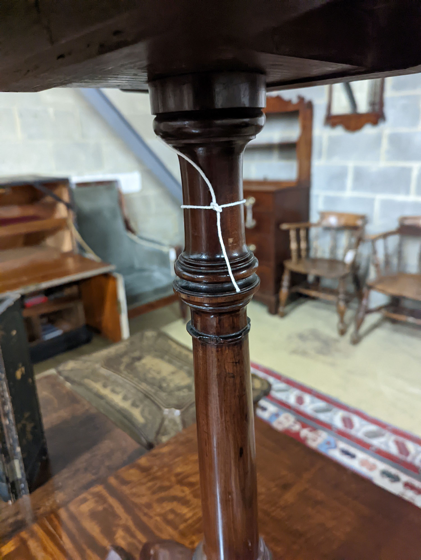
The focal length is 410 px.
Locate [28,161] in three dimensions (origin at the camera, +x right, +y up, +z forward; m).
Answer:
(-1.15, 0.75, 2.60)

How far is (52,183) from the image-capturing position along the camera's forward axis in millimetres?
2396

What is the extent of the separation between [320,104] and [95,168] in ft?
5.42

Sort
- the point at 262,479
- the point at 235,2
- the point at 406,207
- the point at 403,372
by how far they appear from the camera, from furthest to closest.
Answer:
the point at 406,207, the point at 403,372, the point at 262,479, the point at 235,2

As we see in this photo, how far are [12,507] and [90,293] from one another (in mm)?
1675

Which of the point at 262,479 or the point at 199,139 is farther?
the point at 262,479

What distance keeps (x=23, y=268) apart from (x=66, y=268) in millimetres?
226

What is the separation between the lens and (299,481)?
85 centimetres

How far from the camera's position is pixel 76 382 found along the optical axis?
1.47 meters

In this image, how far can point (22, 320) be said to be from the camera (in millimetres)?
856

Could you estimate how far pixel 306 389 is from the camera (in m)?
2.03

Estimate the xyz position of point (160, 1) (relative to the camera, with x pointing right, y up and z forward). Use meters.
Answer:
(-0.03, 0.18, 0.27)

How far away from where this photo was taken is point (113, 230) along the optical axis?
291 cm

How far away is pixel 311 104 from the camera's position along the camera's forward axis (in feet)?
9.41

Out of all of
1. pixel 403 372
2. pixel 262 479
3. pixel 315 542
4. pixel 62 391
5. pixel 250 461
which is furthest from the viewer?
pixel 403 372

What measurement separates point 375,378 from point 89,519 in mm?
1718

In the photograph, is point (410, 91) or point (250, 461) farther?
point (410, 91)

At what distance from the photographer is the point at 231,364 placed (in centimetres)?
53

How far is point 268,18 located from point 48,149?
8.83 ft

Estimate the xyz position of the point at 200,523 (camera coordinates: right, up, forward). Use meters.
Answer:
(-0.02, -0.45, 0.76)

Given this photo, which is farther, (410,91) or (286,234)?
(286,234)

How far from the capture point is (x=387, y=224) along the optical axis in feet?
8.96

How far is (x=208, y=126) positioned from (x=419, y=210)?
2512 millimetres
